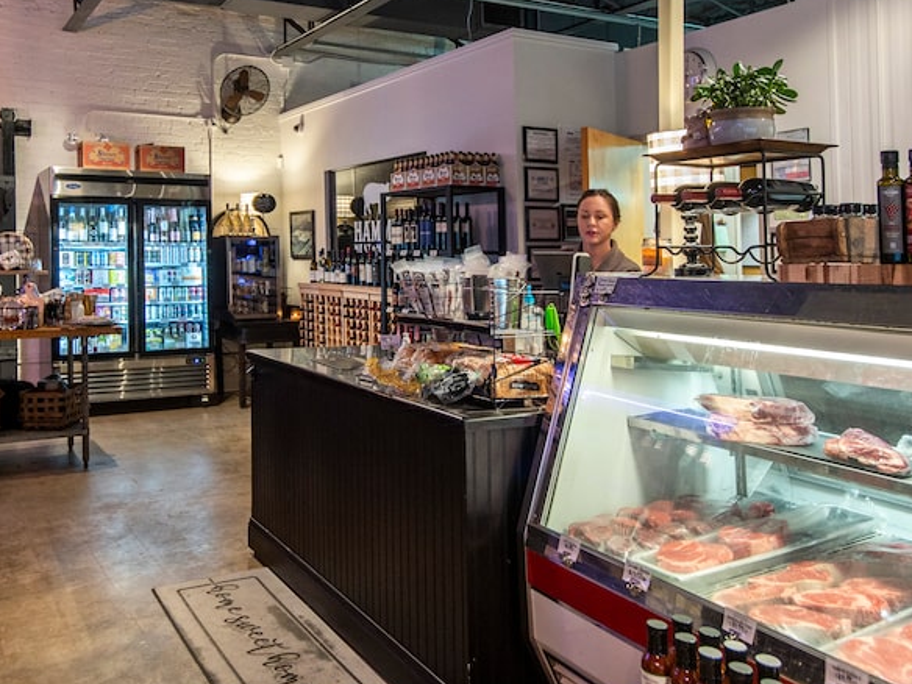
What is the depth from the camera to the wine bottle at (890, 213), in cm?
195.8
